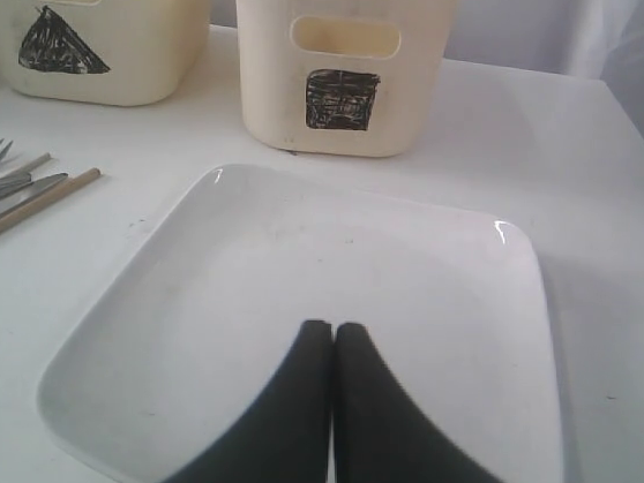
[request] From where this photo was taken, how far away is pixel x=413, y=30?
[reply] 0.395 metres
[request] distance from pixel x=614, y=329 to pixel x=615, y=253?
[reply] 0.082 metres
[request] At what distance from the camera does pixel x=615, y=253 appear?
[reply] 0.419 metres
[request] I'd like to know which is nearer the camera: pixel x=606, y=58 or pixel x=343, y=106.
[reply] pixel x=343, y=106
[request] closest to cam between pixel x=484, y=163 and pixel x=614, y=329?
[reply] pixel x=614, y=329
